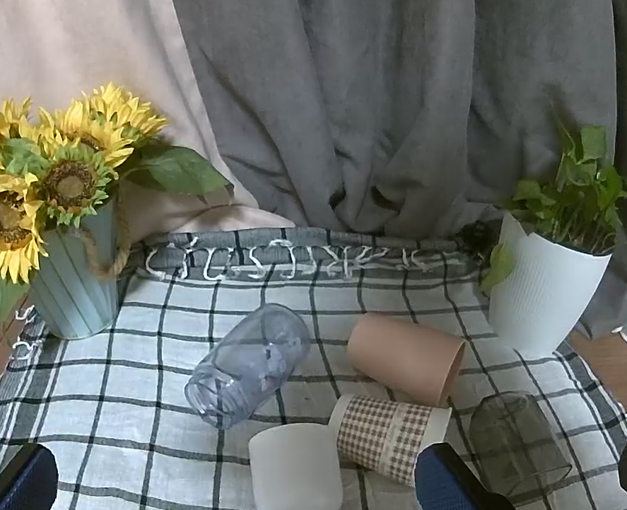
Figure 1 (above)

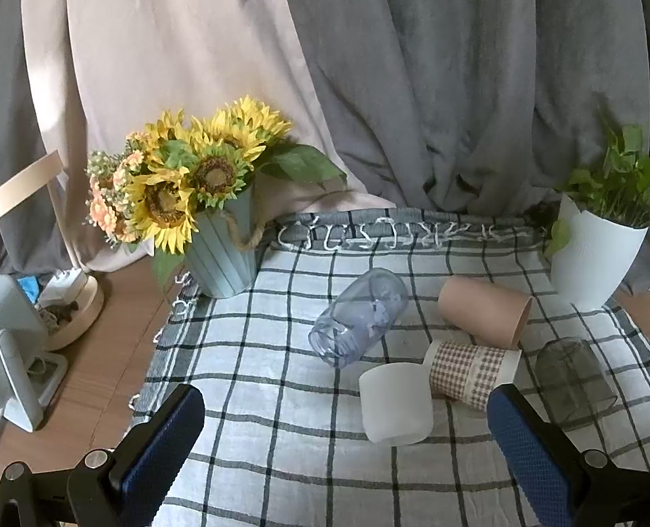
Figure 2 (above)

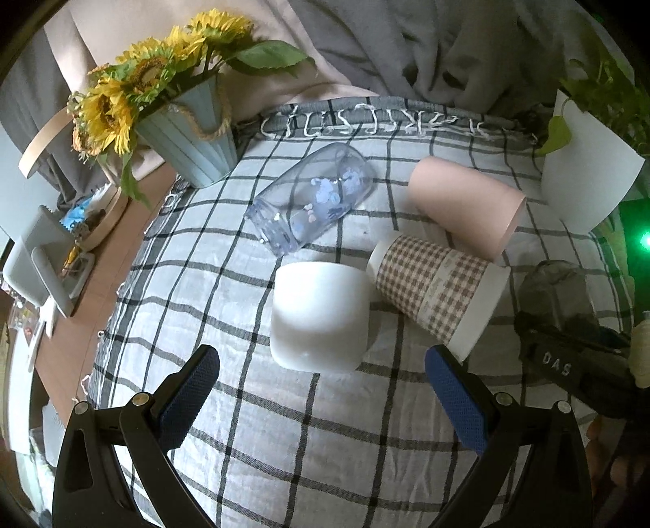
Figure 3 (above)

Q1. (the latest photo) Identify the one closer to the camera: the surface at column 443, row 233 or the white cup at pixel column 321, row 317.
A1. Between the surface at column 443, row 233 and the white cup at pixel column 321, row 317, the one closer to the camera is the white cup at pixel column 321, row 317.

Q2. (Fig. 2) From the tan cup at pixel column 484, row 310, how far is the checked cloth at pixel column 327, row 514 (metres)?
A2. The distance separating the tan cup at pixel column 484, row 310 and the checked cloth at pixel column 327, row 514 is roughly 0.268 m.

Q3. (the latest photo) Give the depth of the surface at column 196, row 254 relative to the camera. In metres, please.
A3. The surface at column 196, row 254 appears at a camera distance of 0.271 m.

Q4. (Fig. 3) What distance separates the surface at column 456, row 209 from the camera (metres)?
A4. In camera coordinates, the surface at column 456, row 209 has a depth of 0.183 m.

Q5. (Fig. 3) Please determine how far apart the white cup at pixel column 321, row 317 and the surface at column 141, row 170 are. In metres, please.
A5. The white cup at pixel column 321, row 317 and the surface at column 141, row 170 are 0.624 m apart.

